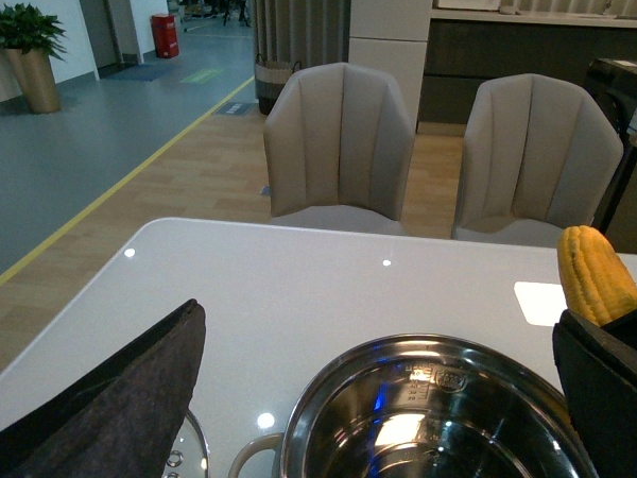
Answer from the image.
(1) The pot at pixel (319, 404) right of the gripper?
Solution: no
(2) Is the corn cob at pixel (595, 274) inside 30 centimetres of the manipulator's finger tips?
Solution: yes
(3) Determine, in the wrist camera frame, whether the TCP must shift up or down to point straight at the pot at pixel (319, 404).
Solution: down
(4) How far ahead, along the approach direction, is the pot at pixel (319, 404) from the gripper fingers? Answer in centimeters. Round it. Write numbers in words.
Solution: fourteen centimetres
